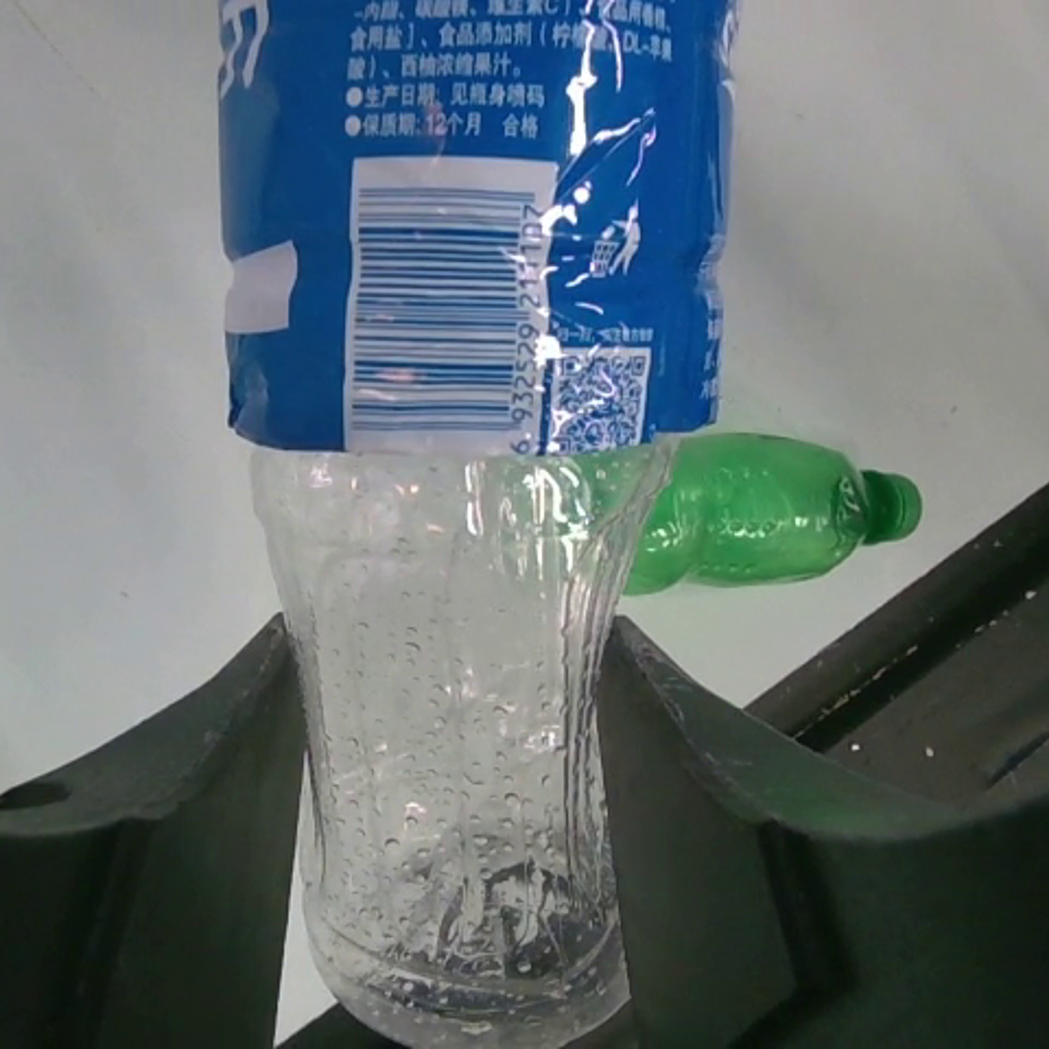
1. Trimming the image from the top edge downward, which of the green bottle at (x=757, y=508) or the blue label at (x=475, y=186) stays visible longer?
The green bottle
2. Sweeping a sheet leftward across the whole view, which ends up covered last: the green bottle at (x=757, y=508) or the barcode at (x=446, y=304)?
The barcode
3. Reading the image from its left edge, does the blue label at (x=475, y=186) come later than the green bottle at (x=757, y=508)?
No
